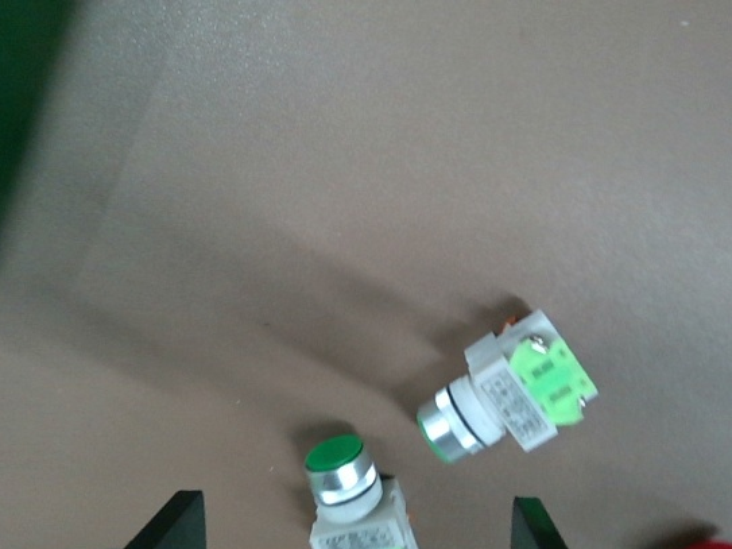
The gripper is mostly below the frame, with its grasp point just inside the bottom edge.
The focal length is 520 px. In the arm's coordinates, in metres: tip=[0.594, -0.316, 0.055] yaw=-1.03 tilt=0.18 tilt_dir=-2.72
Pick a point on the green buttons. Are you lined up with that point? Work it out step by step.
Green buttons: pixel (355, 519)
Where the gripper would land: (369, 450)
Gap right in the picture: about -0.006 m
Gap up in the picture: about -0.026 m
Picture right, in the arm's axes = (cos(yaw), sin(yaw)) = (cos(-1.03), sin(-1.03)) = (0.515, -0.857)
Picture up, in the arm's axes = (-sin(yaw), cos(yaw)) = (0.857, 0.515)
Move = gap right * picture right + gap up * picture up = -0.006 * (0.515, -0.857) + (-0.026) * (0.857, 0.515) = (-0.025, -0.008) m
Goal = tip + move = (0.594, -0.316) + (-0.025, -0.008) = (0.569, -0.324) m
Distance to move = sqrt((-0.025)^2 + (-0.008)^2) = 0.026 m
Lined up (within 0.02 m)? 0.026 >= 0.02, so no
